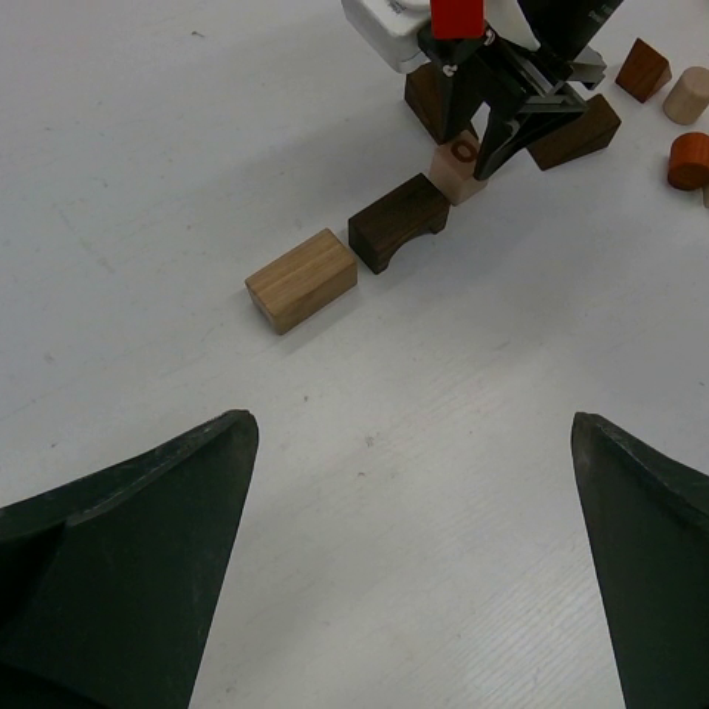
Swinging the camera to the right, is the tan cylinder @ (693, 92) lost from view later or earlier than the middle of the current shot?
later

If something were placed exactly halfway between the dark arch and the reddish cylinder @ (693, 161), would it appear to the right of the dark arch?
yes

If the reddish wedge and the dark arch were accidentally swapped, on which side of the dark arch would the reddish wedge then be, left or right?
left

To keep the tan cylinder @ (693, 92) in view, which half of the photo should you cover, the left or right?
left

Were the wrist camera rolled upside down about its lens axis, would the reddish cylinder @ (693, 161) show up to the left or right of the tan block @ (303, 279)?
left

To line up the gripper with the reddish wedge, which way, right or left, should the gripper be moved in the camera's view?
right

